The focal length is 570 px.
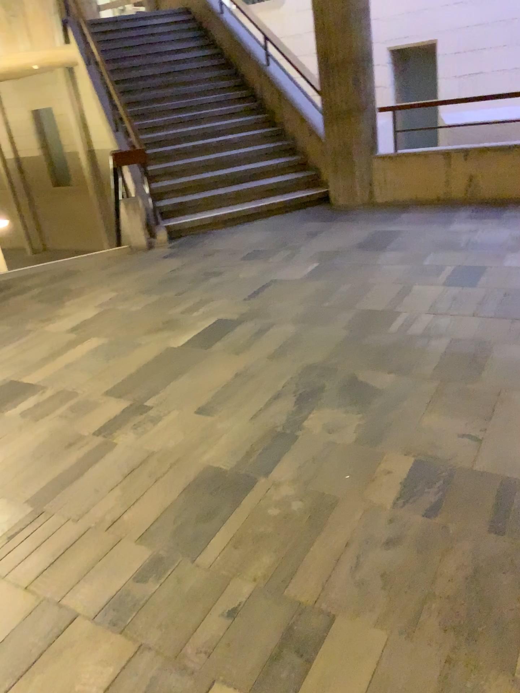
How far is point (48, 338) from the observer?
155 inches

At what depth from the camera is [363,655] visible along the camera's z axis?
1.49m

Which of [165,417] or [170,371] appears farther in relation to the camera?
[170,371]

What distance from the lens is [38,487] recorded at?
2.38 metres

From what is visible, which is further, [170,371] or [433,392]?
[170,371]

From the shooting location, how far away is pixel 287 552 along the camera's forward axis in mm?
1851

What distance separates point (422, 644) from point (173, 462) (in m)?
1.23

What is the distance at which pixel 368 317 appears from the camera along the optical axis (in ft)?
11.4

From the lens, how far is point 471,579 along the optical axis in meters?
1.65

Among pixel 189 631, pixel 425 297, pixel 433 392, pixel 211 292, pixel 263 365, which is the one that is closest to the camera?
pixel 189 631

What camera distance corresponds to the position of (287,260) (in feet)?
15.5

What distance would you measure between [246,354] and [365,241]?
2.13 metres

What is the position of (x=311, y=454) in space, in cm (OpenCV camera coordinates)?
(21, 47, 231)

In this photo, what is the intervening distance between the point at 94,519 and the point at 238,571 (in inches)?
25.0

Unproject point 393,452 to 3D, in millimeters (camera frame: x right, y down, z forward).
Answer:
(524, 443, 2250)

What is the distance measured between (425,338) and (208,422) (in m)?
1.28

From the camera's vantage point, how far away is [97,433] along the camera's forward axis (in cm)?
270

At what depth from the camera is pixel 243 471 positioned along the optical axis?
2.27 m

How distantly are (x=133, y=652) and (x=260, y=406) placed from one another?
129 centimetres

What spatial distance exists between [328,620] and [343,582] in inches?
5.4

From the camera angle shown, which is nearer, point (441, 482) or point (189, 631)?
point (189, 631)

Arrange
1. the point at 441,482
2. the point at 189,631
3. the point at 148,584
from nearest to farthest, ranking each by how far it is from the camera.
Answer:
the point at 189,631 < the point at 148,584 < the point at 441,482

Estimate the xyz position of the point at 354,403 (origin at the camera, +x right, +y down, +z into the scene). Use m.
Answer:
(0.44, 0.29, 2.61)
